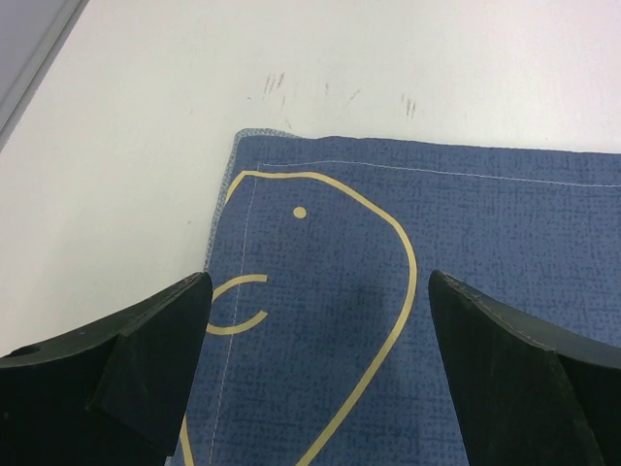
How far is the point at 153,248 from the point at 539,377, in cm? Estimated: 18.9 cm.
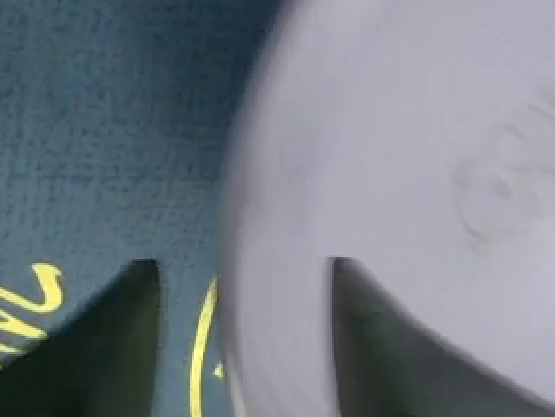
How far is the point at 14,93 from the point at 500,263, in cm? Estimated: 13.7 cm.
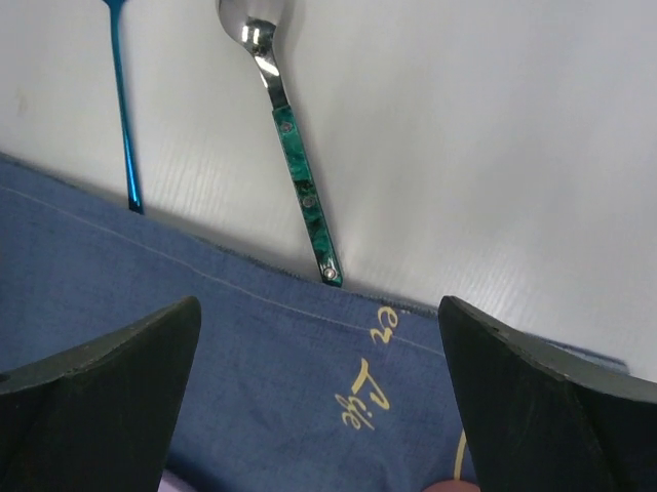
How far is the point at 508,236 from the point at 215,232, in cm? Estimated: 18.4 cm.
